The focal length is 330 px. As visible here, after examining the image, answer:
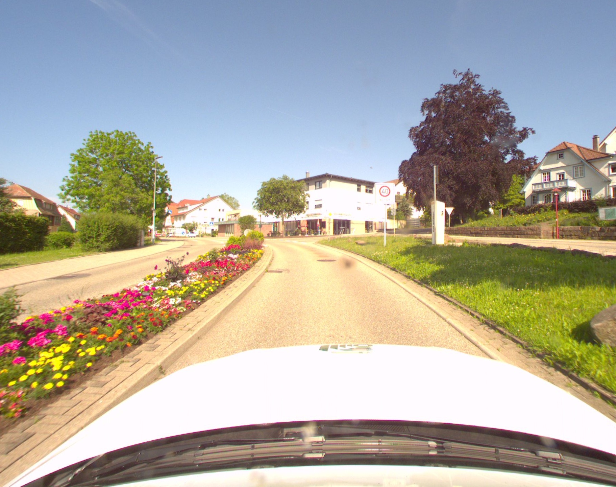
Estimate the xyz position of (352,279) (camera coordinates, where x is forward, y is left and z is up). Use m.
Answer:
(8.82, -1.25, -0.95)

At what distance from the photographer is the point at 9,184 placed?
3257 cm

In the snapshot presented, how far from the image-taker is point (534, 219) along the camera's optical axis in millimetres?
24754

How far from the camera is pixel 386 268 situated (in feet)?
34.1

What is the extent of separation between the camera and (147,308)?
5136 millimetres

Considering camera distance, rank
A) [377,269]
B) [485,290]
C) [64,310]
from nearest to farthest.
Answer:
[64,310] < [485,290] < [377,269]

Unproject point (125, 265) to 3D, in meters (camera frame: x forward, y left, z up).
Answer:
(14.12, 7.19, -0.85)

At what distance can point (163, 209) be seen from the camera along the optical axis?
36.9 metres

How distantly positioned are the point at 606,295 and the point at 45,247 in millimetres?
26095

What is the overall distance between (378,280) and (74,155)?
124 feet

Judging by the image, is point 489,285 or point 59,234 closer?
point 489,285

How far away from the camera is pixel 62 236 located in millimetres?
34021

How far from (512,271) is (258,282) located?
6.07m

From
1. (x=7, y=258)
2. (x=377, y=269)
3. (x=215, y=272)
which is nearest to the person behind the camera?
(x=215, y=272)

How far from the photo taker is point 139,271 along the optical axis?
12.2 metres

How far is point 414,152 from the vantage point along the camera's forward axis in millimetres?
35931

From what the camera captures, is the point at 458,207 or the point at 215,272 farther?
the point at 458,207

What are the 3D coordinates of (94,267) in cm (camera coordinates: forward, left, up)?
(1422, 841, -87)

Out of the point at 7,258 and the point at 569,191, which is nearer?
the point at 7,258

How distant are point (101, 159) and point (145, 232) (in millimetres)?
12704

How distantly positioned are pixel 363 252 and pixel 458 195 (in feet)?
73.3

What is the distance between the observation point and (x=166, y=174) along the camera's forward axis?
125ft

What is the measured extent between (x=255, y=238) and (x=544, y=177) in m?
39.4
